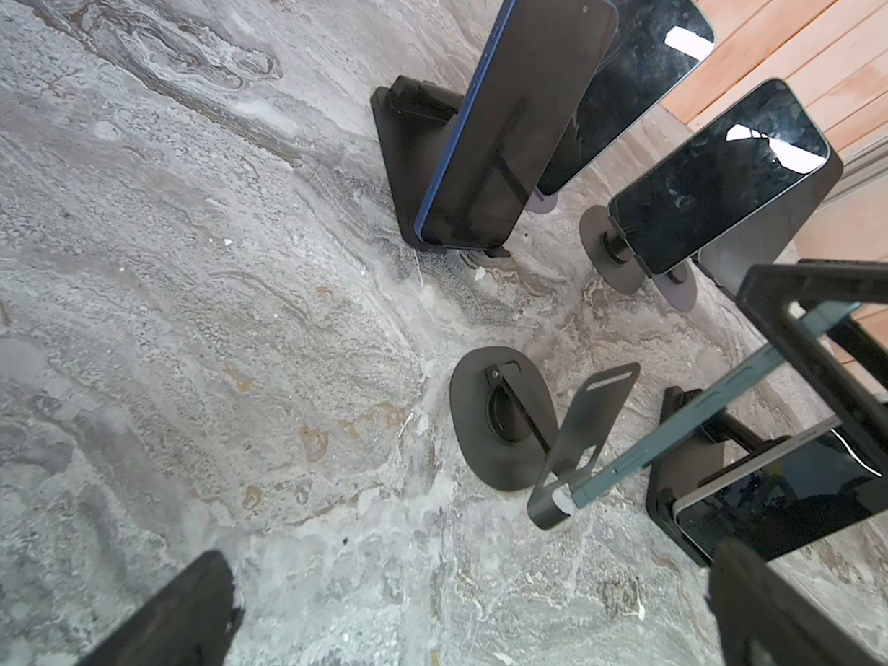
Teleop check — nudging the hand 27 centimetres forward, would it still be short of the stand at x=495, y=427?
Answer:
Nope
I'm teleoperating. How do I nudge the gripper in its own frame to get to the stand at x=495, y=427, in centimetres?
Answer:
Move the gripper 2 centimetres right, 11 centimetres down and 17 centimetres forward.
